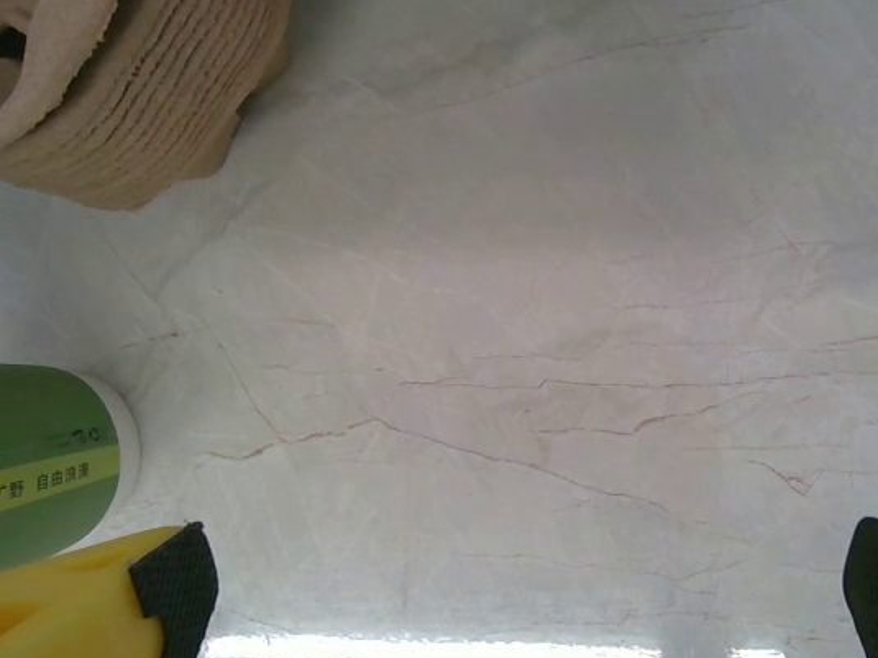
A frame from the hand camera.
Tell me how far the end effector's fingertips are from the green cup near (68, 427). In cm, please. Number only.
18.7
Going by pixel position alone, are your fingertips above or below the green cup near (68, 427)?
below
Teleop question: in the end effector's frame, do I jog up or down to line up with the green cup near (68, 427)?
down
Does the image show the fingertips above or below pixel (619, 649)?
above
